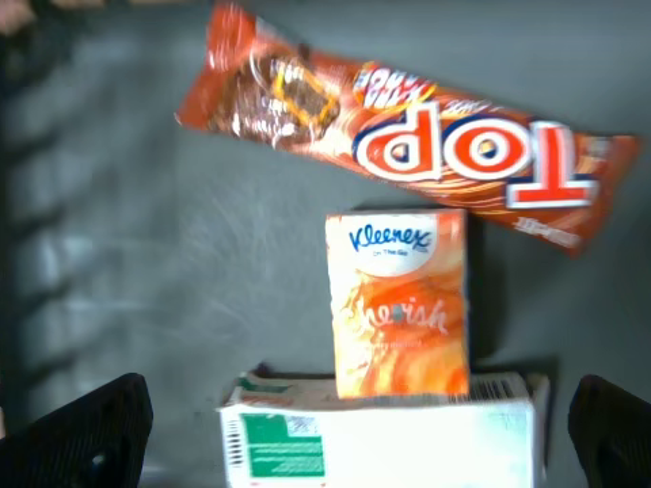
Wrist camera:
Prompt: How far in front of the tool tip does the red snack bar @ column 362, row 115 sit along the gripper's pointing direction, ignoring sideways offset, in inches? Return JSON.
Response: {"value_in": 4.1}

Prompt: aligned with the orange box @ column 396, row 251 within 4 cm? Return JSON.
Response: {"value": true}

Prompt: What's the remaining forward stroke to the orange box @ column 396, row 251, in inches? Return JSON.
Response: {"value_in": 2.9}

